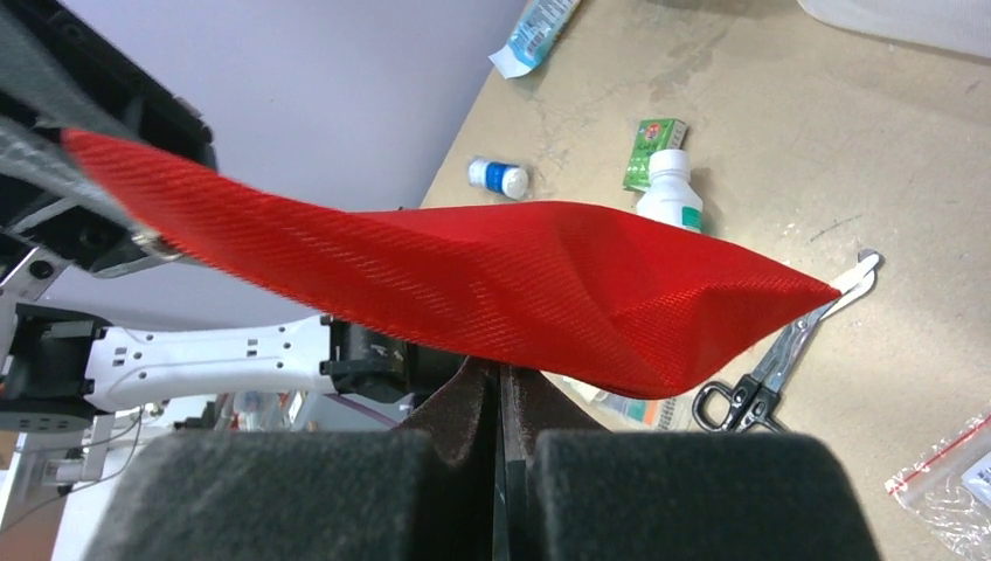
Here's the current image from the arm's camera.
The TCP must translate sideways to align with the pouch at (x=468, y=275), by 6 mm to the left.
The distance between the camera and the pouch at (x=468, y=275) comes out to 100 mm.
